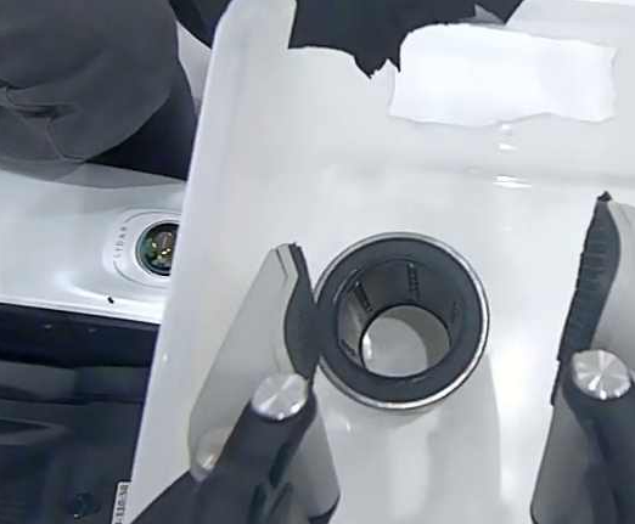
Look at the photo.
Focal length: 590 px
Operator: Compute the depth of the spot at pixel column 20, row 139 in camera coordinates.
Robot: around 543 millimeters
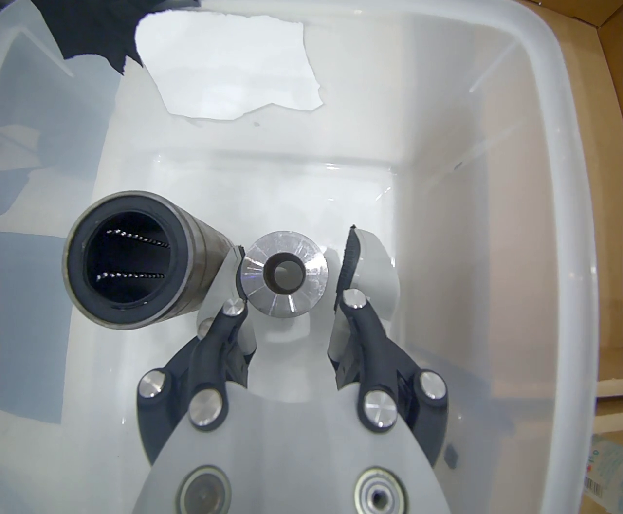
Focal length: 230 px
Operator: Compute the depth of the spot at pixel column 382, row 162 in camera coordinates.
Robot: around 157 millimeters
